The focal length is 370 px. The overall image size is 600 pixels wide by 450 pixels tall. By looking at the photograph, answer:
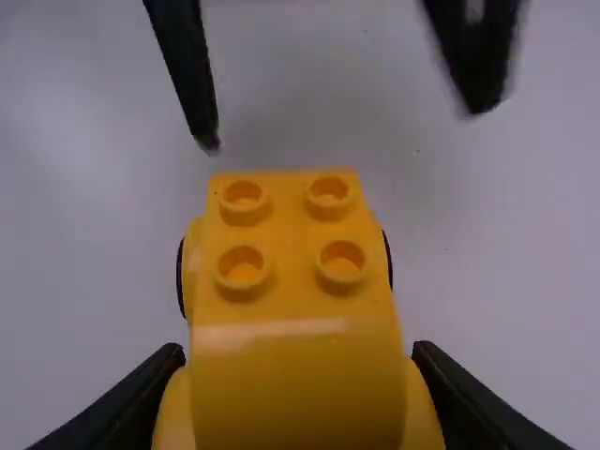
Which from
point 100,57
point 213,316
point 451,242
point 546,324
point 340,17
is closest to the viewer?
point 213,316

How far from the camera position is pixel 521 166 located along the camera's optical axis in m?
0.17

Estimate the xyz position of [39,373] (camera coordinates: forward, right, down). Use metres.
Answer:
(0.111, -0.080, 0.044)

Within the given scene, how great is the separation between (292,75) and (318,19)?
0.10 metres

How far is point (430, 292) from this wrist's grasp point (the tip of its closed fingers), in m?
0.06

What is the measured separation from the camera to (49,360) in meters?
0.11

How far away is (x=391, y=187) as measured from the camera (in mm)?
163

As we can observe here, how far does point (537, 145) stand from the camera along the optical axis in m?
0.18

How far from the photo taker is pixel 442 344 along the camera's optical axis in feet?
0.38

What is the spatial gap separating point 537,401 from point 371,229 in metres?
0.08

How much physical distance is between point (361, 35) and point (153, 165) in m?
0.19

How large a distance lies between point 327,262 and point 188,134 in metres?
0.15

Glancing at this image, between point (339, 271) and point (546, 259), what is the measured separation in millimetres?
107

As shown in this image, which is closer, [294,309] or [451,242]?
[294,309]

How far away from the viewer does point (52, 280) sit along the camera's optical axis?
13.3cm

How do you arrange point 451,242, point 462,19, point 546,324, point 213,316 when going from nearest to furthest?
1. point 213,316
2. point 462,19
3. point 546,324
4. point 451,242

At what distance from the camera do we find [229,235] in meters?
0.07

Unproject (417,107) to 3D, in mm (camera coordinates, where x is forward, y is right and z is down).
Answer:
(206, 66, -69)

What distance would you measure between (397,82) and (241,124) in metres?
0.10

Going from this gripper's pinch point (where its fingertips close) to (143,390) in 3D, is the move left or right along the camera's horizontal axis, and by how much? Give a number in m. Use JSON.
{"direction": "left", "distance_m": 0.030}

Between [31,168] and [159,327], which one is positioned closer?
[159,327]

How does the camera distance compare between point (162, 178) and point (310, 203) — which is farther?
point (162, 178)

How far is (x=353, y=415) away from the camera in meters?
0.06

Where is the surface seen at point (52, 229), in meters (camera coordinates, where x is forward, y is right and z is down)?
(0.150, -0.102, 0.000)

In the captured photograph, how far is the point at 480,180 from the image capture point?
0.17m

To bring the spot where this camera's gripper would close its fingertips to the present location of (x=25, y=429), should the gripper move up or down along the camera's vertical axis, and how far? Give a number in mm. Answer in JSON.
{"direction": "down", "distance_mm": 21}

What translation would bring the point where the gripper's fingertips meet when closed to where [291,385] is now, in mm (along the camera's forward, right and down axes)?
(-34, -2, -9)
